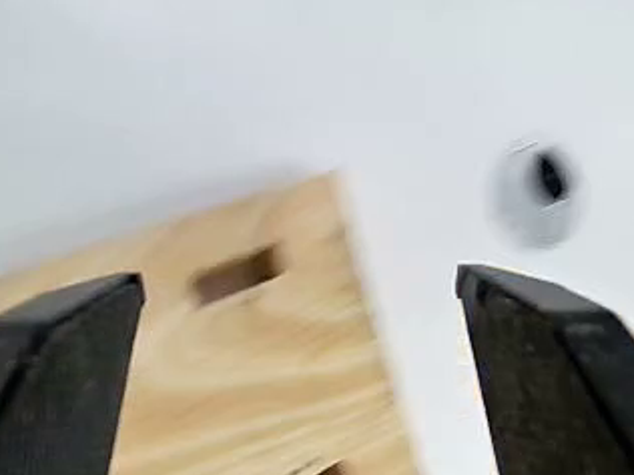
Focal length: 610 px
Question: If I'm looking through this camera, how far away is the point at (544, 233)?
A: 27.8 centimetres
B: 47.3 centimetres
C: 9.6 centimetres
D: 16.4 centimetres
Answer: A

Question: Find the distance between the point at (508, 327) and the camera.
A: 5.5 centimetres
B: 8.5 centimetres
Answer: B

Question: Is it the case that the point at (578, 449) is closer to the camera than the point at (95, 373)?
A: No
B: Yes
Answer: B

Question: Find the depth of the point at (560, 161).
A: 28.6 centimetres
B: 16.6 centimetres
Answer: A

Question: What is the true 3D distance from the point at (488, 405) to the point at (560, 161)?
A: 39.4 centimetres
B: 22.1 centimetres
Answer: B

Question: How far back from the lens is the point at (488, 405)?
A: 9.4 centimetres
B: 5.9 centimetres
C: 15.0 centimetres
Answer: A

